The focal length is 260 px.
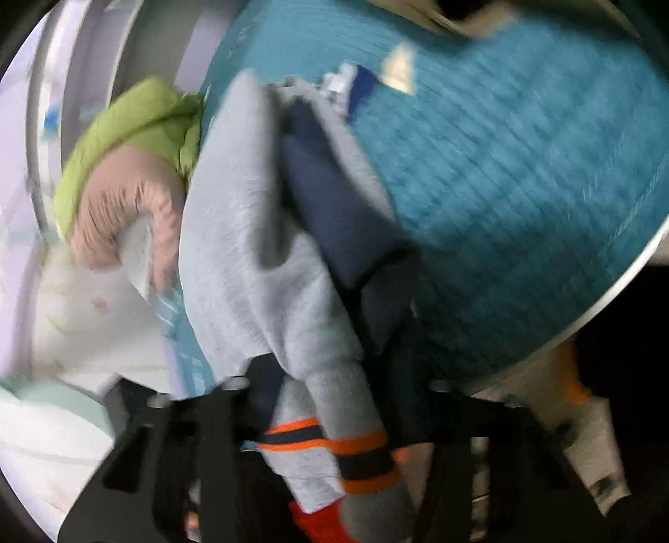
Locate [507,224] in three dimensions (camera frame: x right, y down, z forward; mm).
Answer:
(73, -21, 89)

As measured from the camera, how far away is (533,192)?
0.078m

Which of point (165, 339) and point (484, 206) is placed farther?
point (165, 339)

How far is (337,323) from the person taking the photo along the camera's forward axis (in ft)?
0.301

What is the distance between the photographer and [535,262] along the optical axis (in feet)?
0.263

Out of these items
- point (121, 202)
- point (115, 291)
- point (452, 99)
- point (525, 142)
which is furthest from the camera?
point (115, 291)

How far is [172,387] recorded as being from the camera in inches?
32.84

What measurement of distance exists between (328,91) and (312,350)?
0.608ft

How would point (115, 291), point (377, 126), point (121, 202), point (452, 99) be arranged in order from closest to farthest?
1. point (452, 99)
2. point (377, 126)
3. point (121, 202)
4. point (115, 291)

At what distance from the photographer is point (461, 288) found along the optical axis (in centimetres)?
10.7

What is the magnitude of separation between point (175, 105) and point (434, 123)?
74.1cm

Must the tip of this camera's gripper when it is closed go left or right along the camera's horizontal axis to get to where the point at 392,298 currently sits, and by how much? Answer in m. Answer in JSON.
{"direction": "right", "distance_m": 0.022}

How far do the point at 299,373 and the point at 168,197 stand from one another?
0.624 meters

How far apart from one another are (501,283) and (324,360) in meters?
0.079

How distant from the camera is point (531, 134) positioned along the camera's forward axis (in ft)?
0.238

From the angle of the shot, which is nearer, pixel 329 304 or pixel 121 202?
pixel 329 304

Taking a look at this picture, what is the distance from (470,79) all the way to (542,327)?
0.120 metres

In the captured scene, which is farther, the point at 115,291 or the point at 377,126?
the point at 115,291

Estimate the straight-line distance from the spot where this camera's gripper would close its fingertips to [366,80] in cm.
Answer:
16.9

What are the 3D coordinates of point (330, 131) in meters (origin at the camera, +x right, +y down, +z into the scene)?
(-0.002, -0.093, 0.151)

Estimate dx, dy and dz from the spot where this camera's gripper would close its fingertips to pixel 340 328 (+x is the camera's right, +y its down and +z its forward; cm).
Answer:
(0.1, -1.7, -3.8)

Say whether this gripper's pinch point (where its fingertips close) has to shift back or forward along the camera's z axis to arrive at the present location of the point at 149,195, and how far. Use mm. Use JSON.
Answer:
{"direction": "forward", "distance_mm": 363}

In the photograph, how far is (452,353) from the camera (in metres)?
0.111

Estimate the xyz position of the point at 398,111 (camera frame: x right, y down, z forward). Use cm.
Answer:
(3.7, -9.3, 12.4)

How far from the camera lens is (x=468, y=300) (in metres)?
0.105

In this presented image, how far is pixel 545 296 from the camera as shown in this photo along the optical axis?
0.253 ft

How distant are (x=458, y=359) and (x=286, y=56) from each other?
0.351 meters
